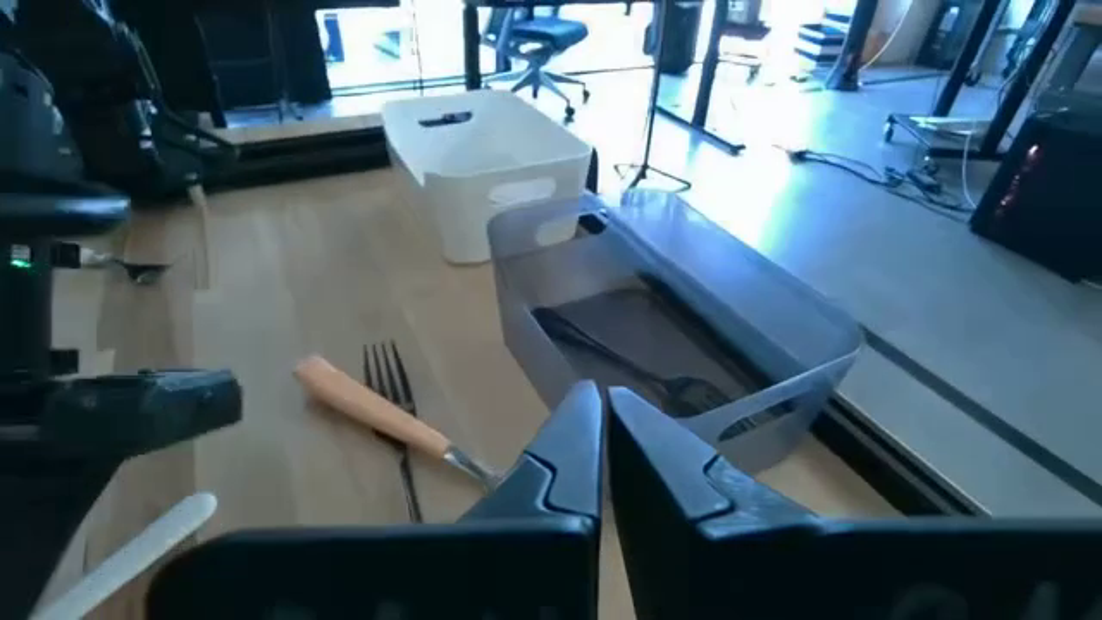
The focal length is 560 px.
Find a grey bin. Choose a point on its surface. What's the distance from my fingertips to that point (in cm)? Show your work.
Where the fingertips would meet: at (615, 405), depth ~ 10.9 cm
Grey bin: at (651, 278), depth ~ 43.0 cm
Ahead = object depth - fingertip depth = 43.0 - 10.9 = 32.1 cm
Right of the fingertips ~ 5.9 cm
Down from the fingertips ~ -4.3 cm
Distance = sqrt(ahead**2 + right**2 + down**2) = sqrt(32.1**2 + 5.9**2 + (-4.3)**2) = 32.9 cm
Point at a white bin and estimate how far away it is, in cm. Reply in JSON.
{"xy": [495, 147], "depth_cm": 58.2}
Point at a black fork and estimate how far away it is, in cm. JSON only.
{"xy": [384, 371], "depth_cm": 35.3}
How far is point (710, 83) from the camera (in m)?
3.193
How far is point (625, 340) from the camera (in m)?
0.389
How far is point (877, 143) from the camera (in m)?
3.229
